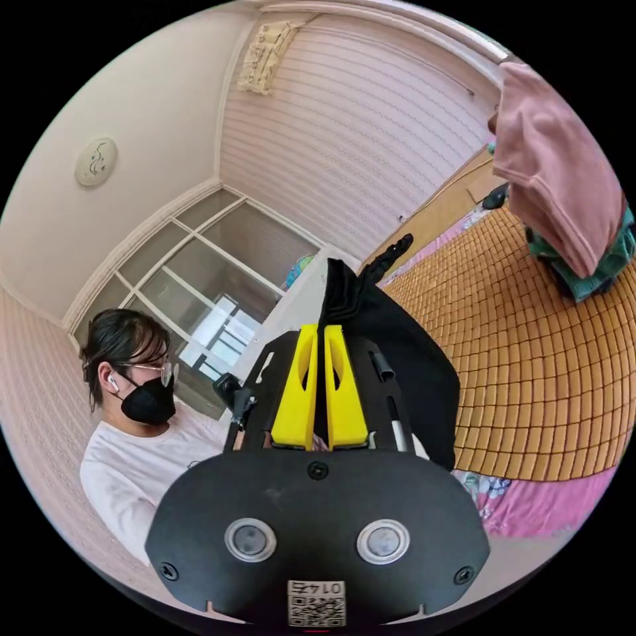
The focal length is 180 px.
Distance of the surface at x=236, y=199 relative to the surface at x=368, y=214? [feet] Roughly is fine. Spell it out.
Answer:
five feet
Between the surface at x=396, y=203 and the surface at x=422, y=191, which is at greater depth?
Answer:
the surface at x=396, y=203
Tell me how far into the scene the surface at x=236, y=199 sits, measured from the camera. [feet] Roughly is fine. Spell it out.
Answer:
six feet
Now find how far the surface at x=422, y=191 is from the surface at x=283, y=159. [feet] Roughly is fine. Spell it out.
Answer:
four feet
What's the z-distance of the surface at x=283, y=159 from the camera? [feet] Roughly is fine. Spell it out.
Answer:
four feet
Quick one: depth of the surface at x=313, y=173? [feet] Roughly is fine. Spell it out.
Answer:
five feet
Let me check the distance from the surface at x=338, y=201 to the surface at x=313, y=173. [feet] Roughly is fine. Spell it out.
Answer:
one foot
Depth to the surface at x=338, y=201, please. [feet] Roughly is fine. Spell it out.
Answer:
five feet
